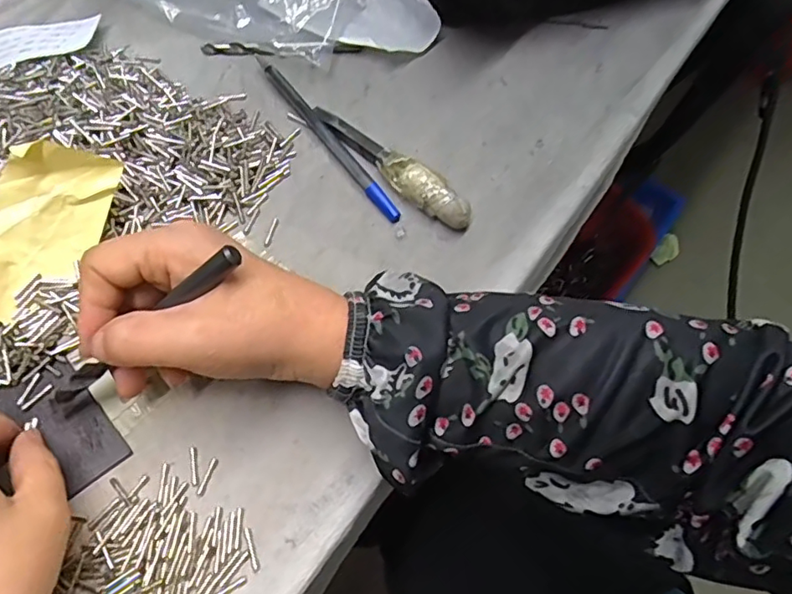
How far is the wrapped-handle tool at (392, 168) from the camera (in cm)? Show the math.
Edge pixels: (313, 107), (471, 219)
Real size across the view ~ 10.9 cm
Size in the image = sqrt((471 - 313)**2 + (219 - 107)**2) = 194 px
Focal length ~ 570 px
Depth = focal length * real size / size in the image = 570 * 10.9 / 194 = 32.0 cm
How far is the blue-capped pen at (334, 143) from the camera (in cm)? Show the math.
Edge pixels: (256, 56), (399, 222)
Real size across the view ~ 12.8 cm
Size in the image = sqrt((399 - 256)**2 + (222 - 56)**2) = 219 px
Depth = focal length * real size / size in the image = 570 * 12.8 / 219 = 33.3 cm
